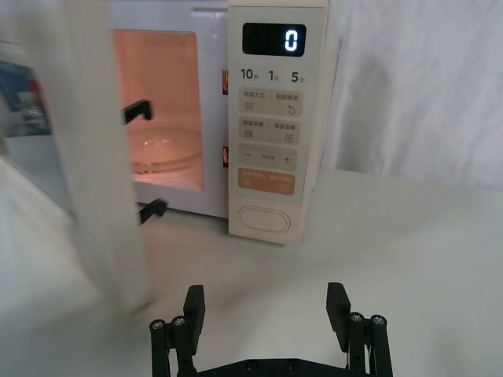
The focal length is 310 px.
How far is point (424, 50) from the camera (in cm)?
52.1
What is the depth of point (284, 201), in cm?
32.2
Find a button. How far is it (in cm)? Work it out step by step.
Position in the image: (255, 217)
Endpoints: (239, 215), (289, 223)
Apparent size = √((289 - 239)² + (223 - 215)²) = 51 px
True size ≈ 5.6 cm
Distance = focal length × true size / apparent size = 310 × 5.6 / 51 = 34.0 cm
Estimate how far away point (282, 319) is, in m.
0.28
